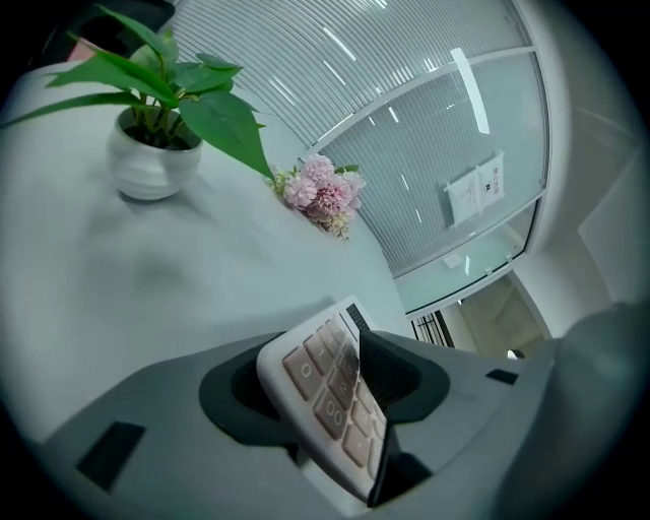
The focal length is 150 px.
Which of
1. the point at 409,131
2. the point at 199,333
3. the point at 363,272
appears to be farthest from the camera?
the point at 409,131

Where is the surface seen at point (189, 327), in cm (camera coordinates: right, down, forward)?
(-7.3, 3.7, 6.4)

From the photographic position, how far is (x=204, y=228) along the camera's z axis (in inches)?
3.84

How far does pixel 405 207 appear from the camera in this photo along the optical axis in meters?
0.81

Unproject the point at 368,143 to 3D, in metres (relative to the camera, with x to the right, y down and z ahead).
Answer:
(0.199, -0.526, 0.585)

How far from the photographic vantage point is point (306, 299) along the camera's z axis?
6.07 inches

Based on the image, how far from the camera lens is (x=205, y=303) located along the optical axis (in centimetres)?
7.8

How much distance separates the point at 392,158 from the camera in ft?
2.06

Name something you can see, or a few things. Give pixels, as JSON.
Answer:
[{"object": "white pot", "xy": [150, 172]}]

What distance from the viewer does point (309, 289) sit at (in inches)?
6.50

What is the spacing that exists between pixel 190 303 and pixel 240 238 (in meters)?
0.07

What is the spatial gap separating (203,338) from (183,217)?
0.08m

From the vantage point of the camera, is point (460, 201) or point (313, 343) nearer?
point (313, 343)

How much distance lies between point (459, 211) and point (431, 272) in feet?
2.59

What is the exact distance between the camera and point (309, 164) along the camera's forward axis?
184 mm

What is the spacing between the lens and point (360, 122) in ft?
1.71

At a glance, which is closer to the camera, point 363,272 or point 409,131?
point 363,272

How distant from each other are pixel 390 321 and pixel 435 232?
2.957ft
